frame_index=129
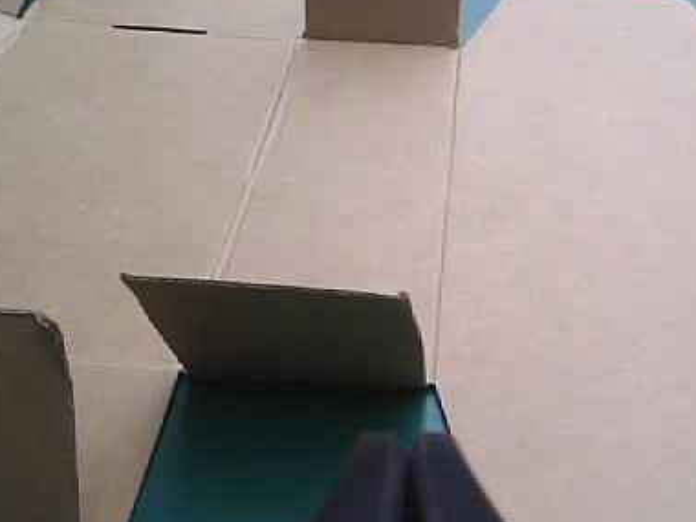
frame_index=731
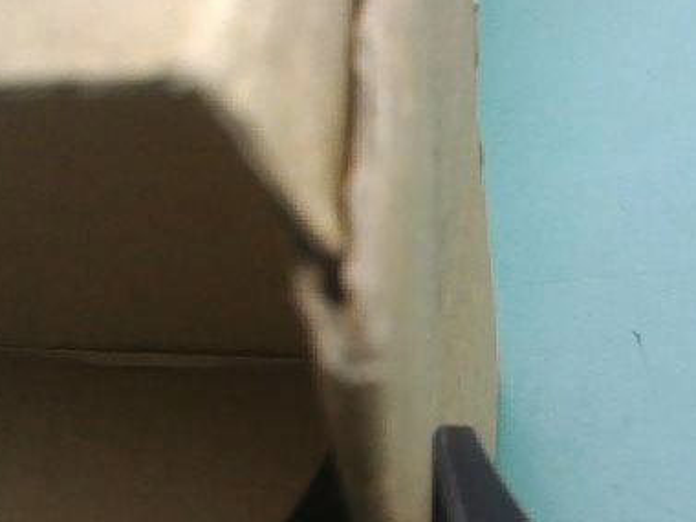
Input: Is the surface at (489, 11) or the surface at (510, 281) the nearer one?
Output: the surface at (510, 281)
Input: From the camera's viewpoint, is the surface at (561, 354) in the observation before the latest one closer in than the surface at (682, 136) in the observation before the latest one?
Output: yes
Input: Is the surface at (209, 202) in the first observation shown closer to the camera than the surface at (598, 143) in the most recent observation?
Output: no
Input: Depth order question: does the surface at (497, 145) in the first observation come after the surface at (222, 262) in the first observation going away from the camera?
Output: yes
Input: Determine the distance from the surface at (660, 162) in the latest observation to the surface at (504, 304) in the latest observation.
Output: 6.5cm
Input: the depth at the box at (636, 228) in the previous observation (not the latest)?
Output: 42.2cm
